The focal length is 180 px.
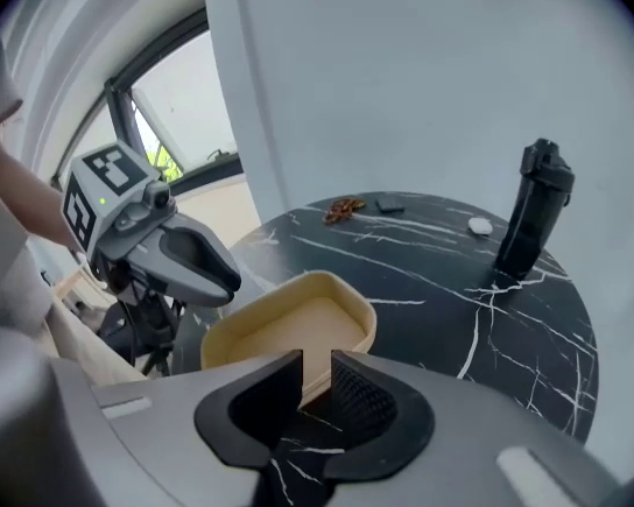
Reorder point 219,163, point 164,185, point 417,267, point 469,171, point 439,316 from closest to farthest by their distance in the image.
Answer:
point 164,185 < point 439,316 < point 417,267 < point 469,171 < point 219,163

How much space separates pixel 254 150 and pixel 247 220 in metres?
0.636

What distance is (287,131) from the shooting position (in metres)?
0.533

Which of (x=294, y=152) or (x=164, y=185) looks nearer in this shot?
(x=164, y=185)

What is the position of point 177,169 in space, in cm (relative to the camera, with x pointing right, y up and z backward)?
(-115.9, 72.2, -117.7)

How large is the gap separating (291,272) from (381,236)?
21.2 cm

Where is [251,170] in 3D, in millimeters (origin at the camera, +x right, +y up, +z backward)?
(-234, 299, -581)

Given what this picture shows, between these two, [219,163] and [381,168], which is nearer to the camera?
[381,168]

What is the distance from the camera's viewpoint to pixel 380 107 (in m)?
0.468

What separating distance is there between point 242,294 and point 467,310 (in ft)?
1.193

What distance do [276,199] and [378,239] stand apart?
1.408ft

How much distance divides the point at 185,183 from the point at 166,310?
76.7cm

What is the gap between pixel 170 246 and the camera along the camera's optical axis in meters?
0.160

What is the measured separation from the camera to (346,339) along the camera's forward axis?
171 millimetres

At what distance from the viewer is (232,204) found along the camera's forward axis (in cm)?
105.5

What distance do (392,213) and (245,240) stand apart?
1.395 ft

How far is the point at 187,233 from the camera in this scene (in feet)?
0.566

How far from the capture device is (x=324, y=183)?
2.090 feet

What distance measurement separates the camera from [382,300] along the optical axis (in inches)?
9.44

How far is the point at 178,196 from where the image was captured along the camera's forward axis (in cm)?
99.3

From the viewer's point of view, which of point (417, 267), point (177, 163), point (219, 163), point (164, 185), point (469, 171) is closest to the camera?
point (164, 185)

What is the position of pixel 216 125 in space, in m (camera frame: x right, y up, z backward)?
(-0.683, 0.889, -0.967)
